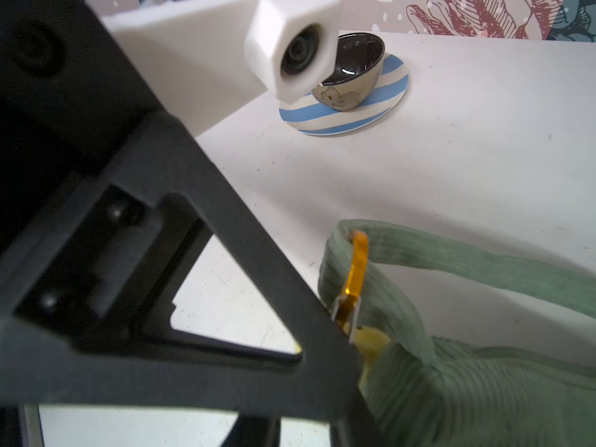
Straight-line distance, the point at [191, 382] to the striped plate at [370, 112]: 14.4 inches.
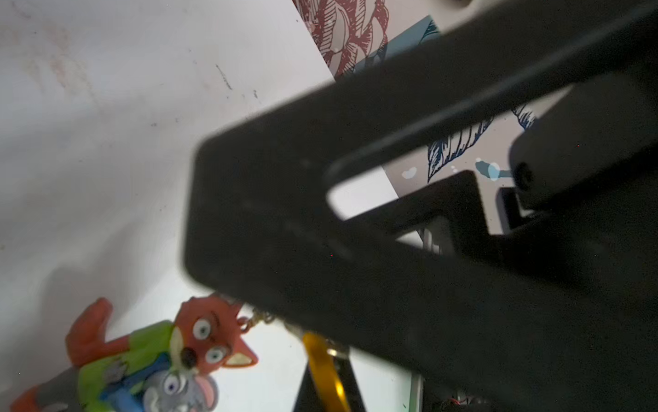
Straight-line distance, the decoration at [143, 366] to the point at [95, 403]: 0.7 inches.
